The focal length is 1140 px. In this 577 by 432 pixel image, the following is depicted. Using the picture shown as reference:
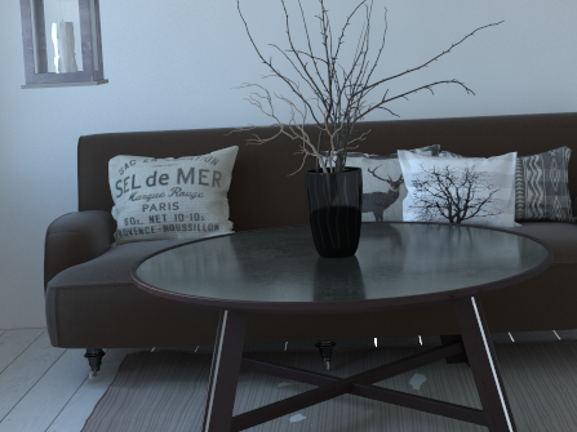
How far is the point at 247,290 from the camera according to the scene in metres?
3.15

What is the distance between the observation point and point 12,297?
500cm

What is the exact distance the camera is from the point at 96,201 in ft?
15.2

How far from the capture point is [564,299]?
12.7ft

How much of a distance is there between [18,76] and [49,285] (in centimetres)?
118

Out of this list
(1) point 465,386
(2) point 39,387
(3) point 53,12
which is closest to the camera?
(3) point 53,12

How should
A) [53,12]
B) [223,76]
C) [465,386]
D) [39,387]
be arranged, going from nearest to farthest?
[53,12] < [465,386] < [39,387] < [223,76]

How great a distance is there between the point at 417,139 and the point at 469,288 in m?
1.62

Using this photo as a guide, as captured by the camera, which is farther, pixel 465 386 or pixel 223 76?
pixel 223 76

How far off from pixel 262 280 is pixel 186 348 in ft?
4.35

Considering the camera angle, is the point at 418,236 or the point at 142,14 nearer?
the point at 418,236

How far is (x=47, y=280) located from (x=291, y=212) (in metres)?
1.00

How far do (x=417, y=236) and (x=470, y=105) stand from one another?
1.11m

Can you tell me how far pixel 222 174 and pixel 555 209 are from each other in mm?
1291

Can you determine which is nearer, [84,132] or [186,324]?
[186,324]

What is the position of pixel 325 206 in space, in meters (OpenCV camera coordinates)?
(0.11, -0.03, 3.49)

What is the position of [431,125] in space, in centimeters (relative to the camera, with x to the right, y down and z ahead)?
(58, -36, 457)

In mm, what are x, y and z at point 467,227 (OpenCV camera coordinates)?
(626, 40, 3978)

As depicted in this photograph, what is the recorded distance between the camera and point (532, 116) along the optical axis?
15.0 ft

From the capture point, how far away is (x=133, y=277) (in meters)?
3.40

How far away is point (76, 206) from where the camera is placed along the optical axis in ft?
16.1

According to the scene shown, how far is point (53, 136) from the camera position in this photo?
488 centimetres

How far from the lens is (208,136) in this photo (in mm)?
4625
